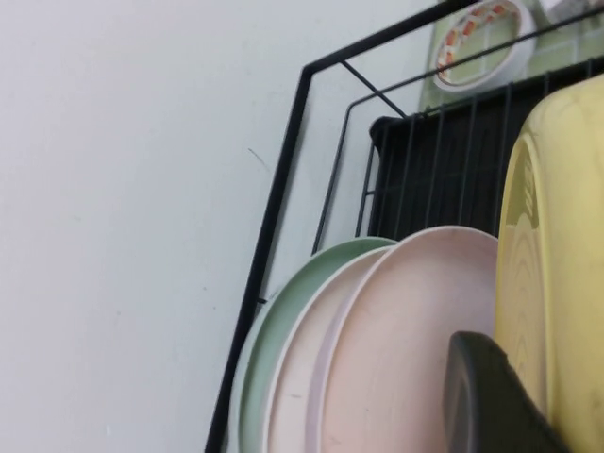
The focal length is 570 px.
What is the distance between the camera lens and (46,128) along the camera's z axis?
334 mm

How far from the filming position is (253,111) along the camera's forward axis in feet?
1.449

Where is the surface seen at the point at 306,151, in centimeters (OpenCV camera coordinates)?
(0.6, -6.9, 47.1)

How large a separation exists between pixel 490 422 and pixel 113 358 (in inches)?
12.20

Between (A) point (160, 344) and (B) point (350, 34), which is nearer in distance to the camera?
(A) point (160, 344)

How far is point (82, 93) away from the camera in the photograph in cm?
35.0

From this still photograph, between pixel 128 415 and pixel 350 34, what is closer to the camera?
pixel 128 415

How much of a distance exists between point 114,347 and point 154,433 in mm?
61

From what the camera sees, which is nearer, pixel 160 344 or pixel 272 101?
pixel 160 344

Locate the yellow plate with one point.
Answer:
(556,236)

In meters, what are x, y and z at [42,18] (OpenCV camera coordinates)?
(-0.154, -0.130, 0.345)

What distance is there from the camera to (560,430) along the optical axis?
0.105m

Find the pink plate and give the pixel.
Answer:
(415,349)

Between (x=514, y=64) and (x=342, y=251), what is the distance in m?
0.259

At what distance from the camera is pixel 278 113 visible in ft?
1.499

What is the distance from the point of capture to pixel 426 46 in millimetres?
578

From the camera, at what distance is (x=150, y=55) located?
0.388m

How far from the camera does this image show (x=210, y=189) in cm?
41.3

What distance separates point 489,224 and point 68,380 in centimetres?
31.0
